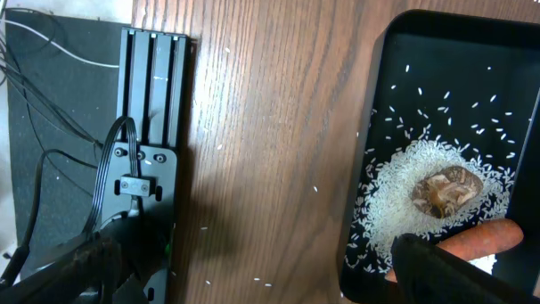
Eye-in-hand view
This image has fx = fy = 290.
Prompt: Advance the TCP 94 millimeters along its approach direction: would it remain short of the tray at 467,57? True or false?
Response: True

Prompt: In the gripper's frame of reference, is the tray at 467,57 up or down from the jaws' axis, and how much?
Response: 30 millimeters up

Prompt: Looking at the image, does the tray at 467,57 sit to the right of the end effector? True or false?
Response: True

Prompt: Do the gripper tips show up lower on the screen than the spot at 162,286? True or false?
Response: False

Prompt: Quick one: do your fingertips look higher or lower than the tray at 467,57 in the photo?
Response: Lower

